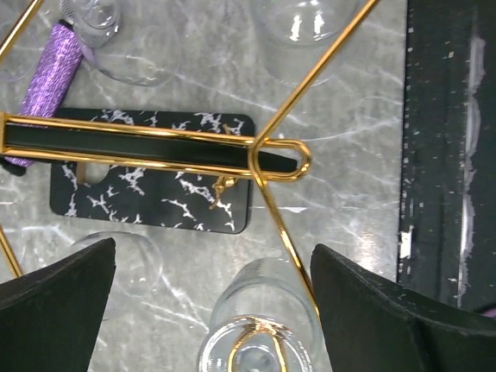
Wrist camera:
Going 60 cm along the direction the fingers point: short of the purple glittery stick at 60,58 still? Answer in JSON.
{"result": false}
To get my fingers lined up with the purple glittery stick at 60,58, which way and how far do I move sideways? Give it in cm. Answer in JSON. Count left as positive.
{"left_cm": 20.2}
